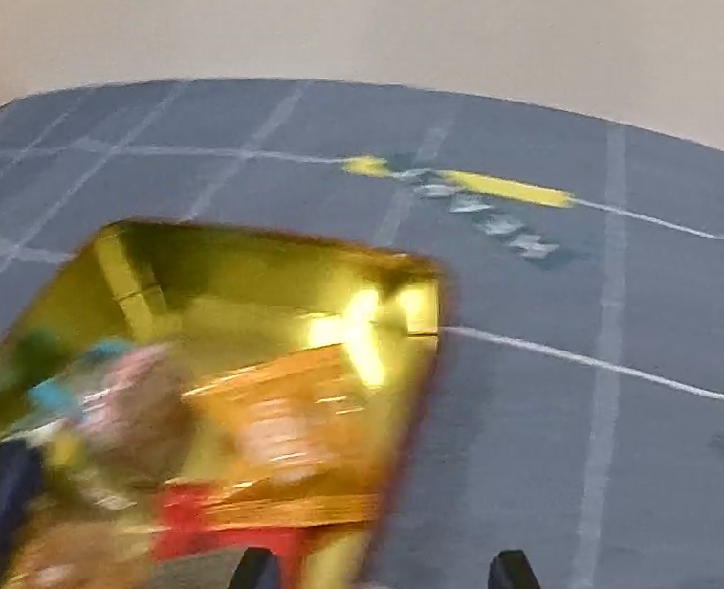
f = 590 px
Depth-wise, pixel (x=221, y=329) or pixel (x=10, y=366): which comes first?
Looking at pixel (x=221, y=329) and pixel (x=10, y=366), what sits nearer the lens is pixel (x=10, y=366).
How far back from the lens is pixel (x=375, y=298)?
Relative to the camera, pixel (x=375, y=298) sits at a depth of 256 millimetres.
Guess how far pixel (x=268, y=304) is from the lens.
Along the camera's viewing axis, pixel (x=268, y=304) is 286 millimetres out.
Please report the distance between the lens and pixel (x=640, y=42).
The distance between the lens and pixel (x=640, y=42) is 364 millimetres.
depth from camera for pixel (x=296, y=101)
Pixel (x=296, y=101) appears at a camera distance of 455 millimetres.
